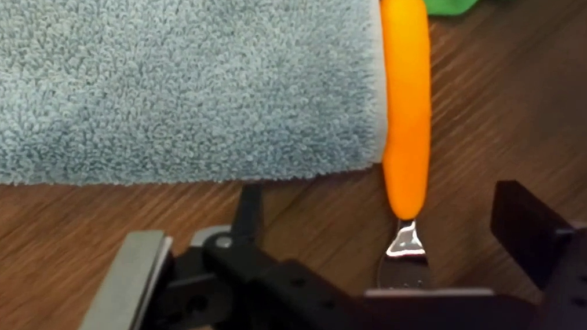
please estimate depth for the folded towel seen at (156, 58)
Report lengths in centimetres. Roughly is fine. ~16 centimetres.
If I'm looking through this camera, how far away is the fork seen at (407, 104)? Report lengths in centimetres. Roughly is fine. ~17 centimetres.
i need the depth for pixel (80, 125)
Report lengths in centimetres. Roughly is fine. ~16 centimetres.
distance from camera to pixel (159, 283)? Report lengths in centimetres. Roughly is fine. ~10 centimetres.
Distance of pixel (175, 228) from the lens? Report lengths in centimetres. Roughly is fine. ~18 centimetres.
does pixel (546, 150) sit further than 10 centimetres away from the lens
Yes or no? Yes.
does pixel (440, 172) exceed 8 centimetres in distance from the camera
Yes or no? Yes.
Could you estimate how far pixel (463, 171) is from the camera? Report lengths in centimetres. Roughly is fine. ~18 centimetres.
